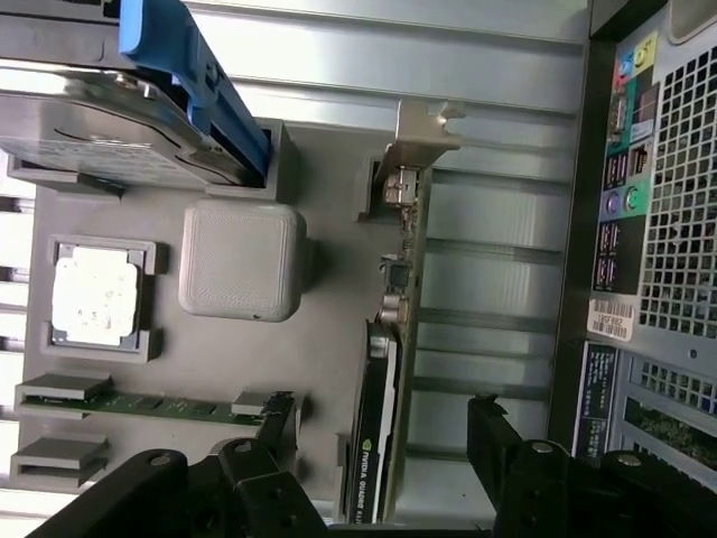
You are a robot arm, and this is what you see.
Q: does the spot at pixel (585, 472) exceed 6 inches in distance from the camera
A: no
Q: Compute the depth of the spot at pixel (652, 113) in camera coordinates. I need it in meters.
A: 0.198 meters
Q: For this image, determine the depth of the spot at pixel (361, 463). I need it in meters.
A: 0.173 meters
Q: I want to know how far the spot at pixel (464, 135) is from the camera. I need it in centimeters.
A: 24.8 centimeters
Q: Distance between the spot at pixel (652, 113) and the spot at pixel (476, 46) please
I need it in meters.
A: 0.100 meters
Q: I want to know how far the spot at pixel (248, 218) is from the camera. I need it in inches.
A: 4.1 inches
